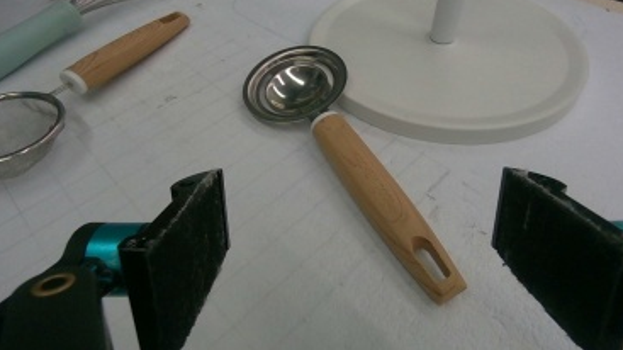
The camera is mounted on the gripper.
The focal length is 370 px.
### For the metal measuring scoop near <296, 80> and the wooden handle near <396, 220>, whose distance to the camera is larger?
That's the metal measuring scoop.

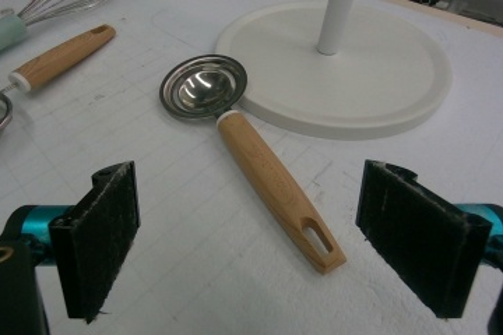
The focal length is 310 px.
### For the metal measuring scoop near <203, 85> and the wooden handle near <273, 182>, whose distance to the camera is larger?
That's the metal measuring scoop.

